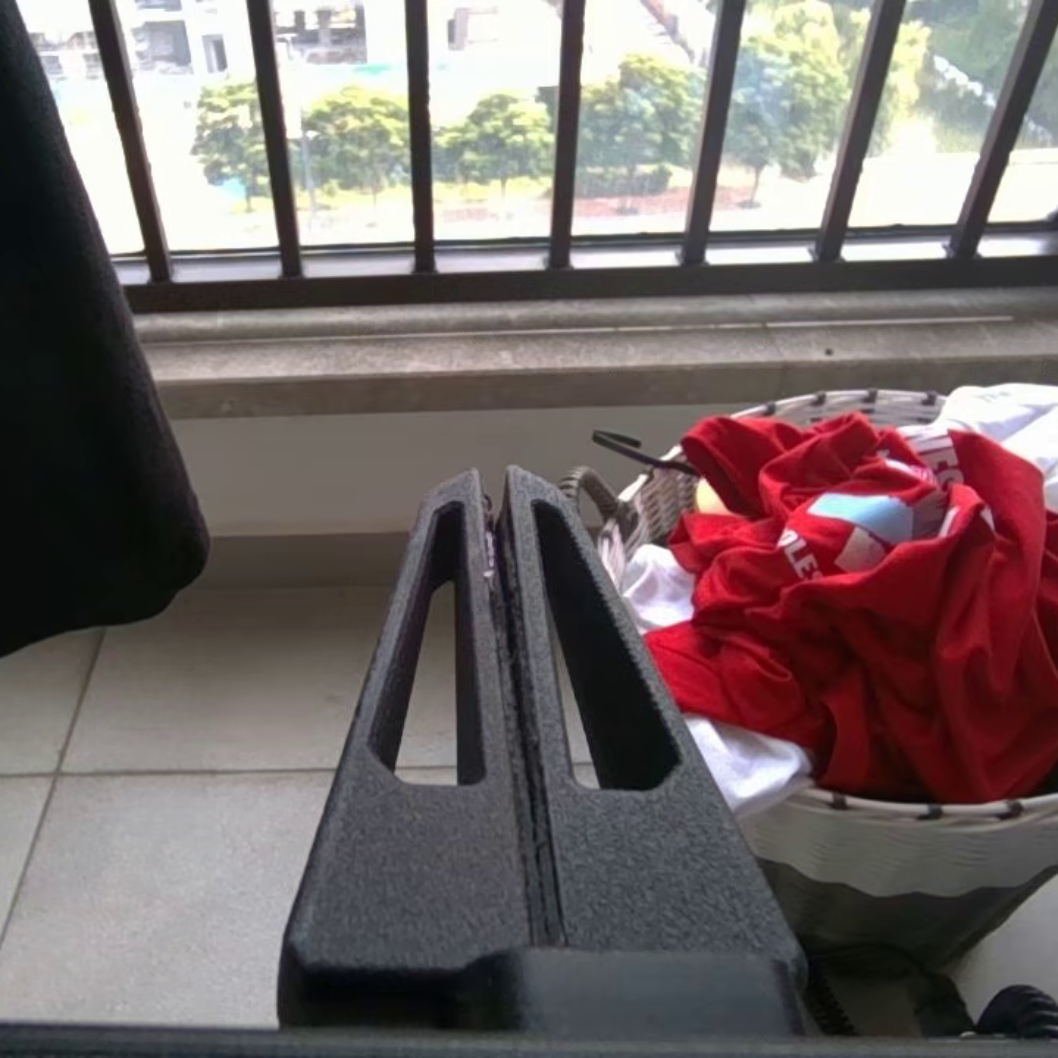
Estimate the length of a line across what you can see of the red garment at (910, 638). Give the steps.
Actual span ≈ 20.2 cm
Edges: (886, 797), (943, 430)
Span in pixels = √((943 − 886)² + (797 − 430)²) = 371 px
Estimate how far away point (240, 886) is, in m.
0.802
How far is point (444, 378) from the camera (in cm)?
87.0
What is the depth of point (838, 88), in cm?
82.5
